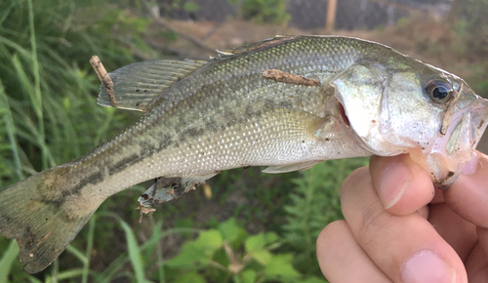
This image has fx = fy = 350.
The distance from the camera to the small stick located at (289, 78) is 0.10 m.
